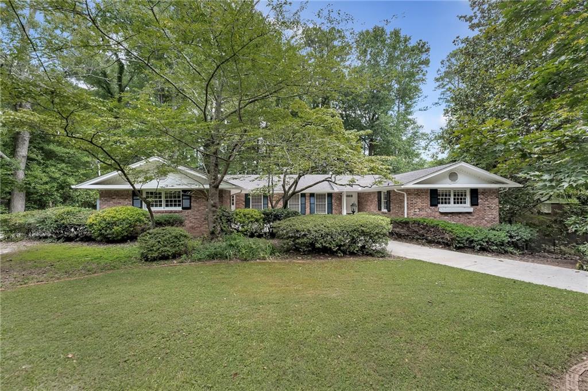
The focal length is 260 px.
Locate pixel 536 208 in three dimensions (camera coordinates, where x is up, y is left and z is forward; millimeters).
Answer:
(-620, -11880, 12586)

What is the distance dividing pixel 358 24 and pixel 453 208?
9052 mm

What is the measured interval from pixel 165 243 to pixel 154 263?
574mm

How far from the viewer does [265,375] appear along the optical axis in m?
2.44

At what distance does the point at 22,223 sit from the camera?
10297mm

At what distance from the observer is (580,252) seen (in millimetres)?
7965

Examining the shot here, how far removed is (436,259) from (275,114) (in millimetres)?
6378

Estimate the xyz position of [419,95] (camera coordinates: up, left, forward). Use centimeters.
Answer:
(1032, -1296, 2648)

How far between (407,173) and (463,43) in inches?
287

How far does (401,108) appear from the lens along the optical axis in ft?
89.1

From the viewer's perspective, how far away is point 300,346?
2900 millimetres

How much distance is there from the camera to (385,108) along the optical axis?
24531 millimetres

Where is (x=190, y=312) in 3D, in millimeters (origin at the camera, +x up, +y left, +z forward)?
(-1697, 1493, 3715)

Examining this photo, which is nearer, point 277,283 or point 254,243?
point 277,283

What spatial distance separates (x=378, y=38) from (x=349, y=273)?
81.8 feet

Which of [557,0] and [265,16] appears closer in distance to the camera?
[557,0]

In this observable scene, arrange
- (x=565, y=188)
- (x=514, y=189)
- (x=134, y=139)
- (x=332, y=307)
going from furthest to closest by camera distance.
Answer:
(x=514, y=189) → (x=134, y=139) → (x=332, y=307) → (x=565, y=188)

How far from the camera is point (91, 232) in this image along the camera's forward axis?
10078 mm

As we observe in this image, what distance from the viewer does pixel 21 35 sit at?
549 cm

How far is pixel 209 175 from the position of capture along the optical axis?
863 centimetres

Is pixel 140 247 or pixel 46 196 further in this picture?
pixel 46 196

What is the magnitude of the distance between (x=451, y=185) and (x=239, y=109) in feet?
33.3

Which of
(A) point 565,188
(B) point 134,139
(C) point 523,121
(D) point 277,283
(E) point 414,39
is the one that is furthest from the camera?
(E) point 414,39
